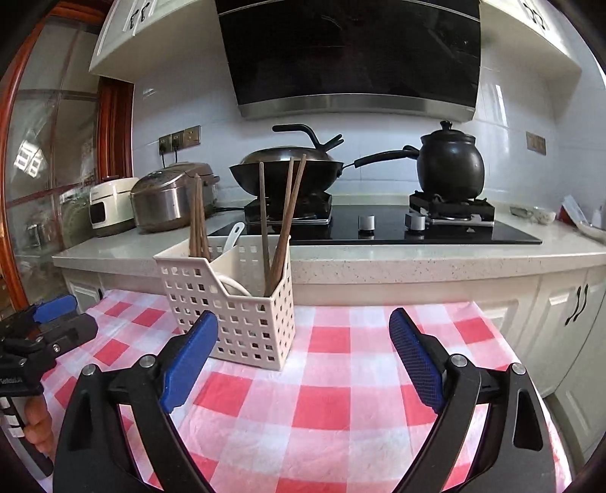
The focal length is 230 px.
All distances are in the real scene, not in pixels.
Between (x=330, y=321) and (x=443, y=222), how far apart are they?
384 mm

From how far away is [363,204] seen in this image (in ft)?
2.668

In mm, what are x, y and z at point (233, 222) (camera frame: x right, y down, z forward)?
(-198, -81, 633)

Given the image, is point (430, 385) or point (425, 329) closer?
point (430, 385)

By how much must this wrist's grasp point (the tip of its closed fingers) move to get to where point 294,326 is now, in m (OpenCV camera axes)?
(-0.015, 0.068, 0.184)

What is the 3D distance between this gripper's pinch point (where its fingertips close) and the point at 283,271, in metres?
0.136

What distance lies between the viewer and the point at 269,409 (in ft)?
0.662

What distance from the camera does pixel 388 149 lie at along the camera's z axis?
81.1 cm

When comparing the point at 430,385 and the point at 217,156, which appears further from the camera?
the point at 217,156

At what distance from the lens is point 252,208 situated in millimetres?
567

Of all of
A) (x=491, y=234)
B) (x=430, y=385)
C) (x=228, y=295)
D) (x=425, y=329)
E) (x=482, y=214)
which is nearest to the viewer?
(x=430, y=385)

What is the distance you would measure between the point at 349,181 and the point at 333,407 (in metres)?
0.821

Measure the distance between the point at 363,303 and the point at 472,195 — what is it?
0.437 metres

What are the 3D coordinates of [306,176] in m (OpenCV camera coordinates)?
(0.004, -0.168, 0.509)

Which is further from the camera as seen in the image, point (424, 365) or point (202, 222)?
point (202, 222)

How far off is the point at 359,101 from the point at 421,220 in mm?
549

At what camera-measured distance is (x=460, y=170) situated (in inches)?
18.68

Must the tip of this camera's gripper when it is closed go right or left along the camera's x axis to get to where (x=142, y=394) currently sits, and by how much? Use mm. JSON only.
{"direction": "left", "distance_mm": 53}

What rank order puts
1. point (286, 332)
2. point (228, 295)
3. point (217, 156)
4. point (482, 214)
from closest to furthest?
point (228, 295) → point (286, 332) → point (482, 214) → point (217, 156)

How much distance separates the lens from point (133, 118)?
885 mm

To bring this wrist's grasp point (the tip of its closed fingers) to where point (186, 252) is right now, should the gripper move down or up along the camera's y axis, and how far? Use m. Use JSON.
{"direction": "up", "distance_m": 0.034}

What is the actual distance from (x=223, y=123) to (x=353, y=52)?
0.607m

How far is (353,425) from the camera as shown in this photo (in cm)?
17.6

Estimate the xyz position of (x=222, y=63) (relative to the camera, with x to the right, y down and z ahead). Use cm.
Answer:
(-36.8, -84.3, 75.5)

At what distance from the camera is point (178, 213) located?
25.49 inches

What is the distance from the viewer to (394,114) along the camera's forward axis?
75.7 cm

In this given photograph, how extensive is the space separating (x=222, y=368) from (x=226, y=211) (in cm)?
75.5
